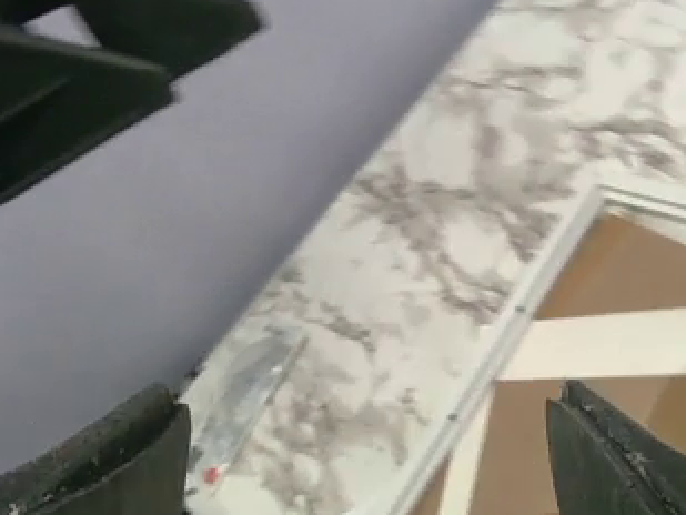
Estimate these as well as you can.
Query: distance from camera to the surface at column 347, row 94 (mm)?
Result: Depth: 931 mm.
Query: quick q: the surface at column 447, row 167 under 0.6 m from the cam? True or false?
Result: False
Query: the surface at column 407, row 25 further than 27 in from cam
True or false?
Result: True
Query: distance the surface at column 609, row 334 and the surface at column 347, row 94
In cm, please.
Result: Approximately 42.8 cm.
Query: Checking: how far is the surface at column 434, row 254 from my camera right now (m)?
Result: Looks like 0.784 m.
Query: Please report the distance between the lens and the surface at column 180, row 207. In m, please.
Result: It's roughly 0.892 m from the lens.
